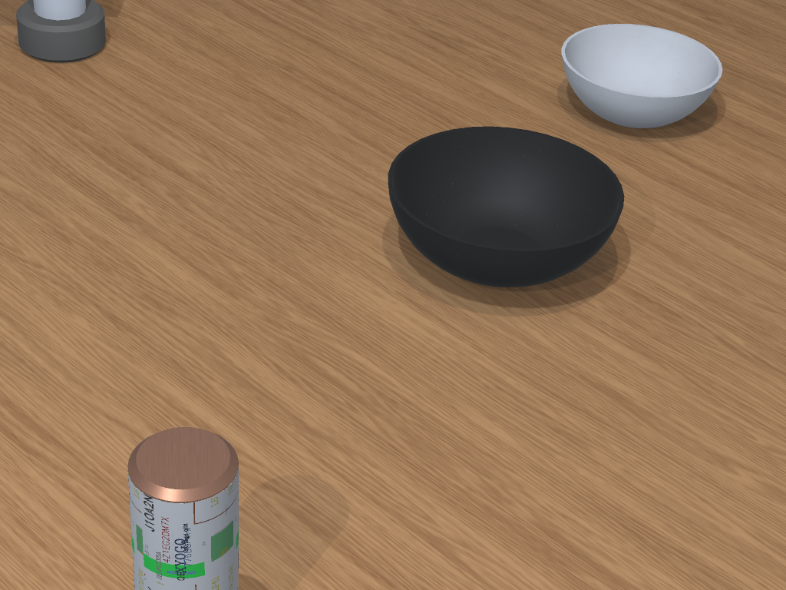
Input: How far off is the point at [643, 63] from whoever took this picture (mm)? A rough figure will do.
Output: 1355 mm
Input: Who is nearer to the camera, the point at [415, 274] or the point at [506, 483]?
Output: the point at [506, 483]
Input: Is the point at [498, 93] located more distant from the camera compared to the point at [67, 265]? Write 1 for yes and 0 for no.
Output: 1
